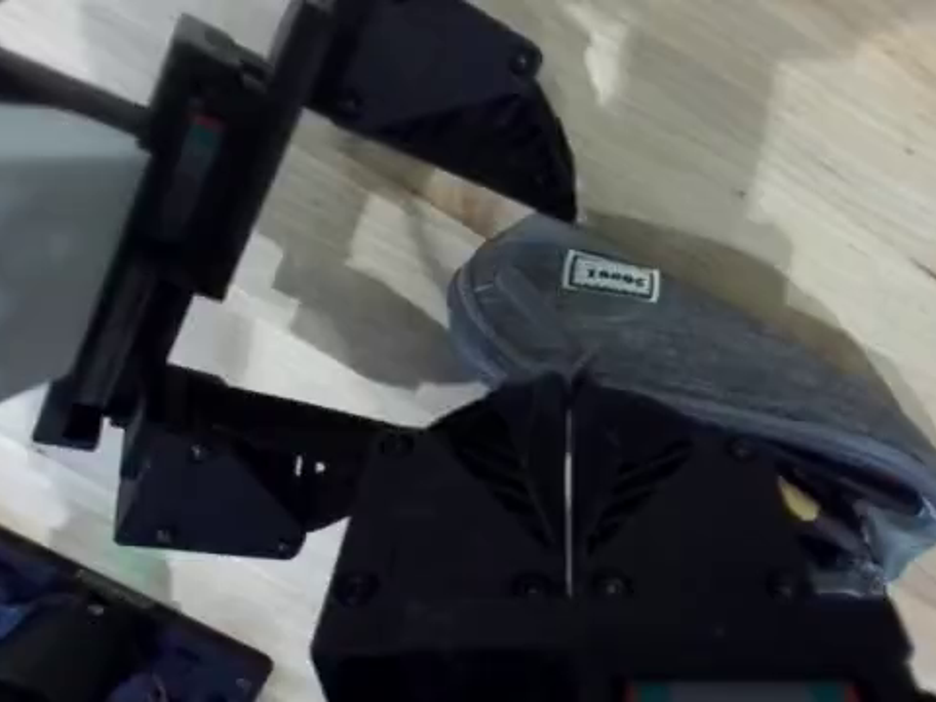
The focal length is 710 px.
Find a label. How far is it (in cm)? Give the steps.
Location: (597, 273)
Opposite edges: (563, 268), (660, 283)
Size in the image = √((660 − 563)² + (283 − 268)²) = 98 px
Physical size ≈ 3.7 cm
Distance from the camera = focal length × physical size ÷ size in the image = 710 × 3.7 ÷ 98 = 26.8 cm
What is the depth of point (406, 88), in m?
0.177
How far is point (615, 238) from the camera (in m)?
0.309
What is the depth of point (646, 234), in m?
0.308
